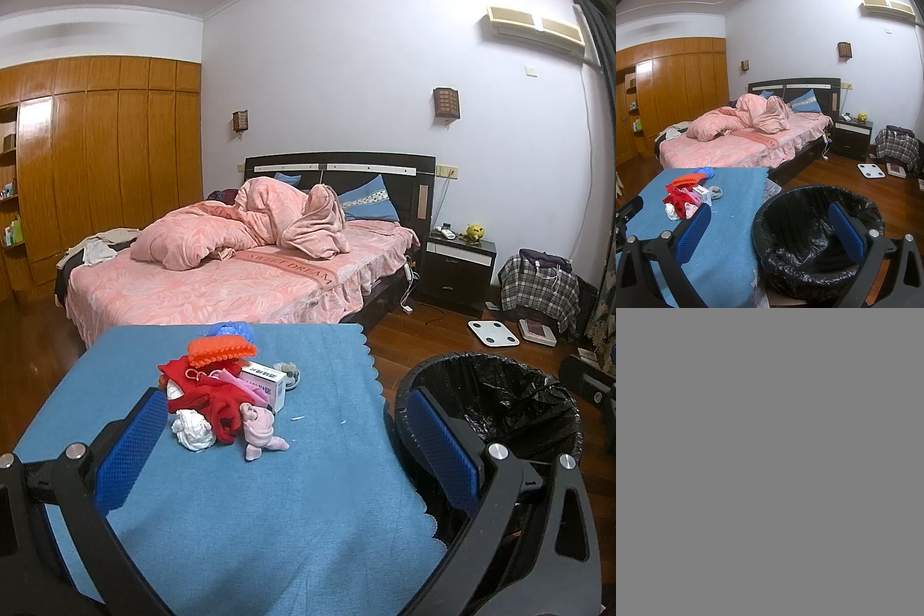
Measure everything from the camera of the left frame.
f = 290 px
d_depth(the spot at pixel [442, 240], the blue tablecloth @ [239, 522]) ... 4.9 ft
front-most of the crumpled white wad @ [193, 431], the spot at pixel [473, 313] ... the crumpled white wad @ [193, 431]
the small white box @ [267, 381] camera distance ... 1.2 ft
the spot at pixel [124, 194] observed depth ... 8.5 ft
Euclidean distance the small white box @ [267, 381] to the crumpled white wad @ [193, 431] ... 0.4 ft
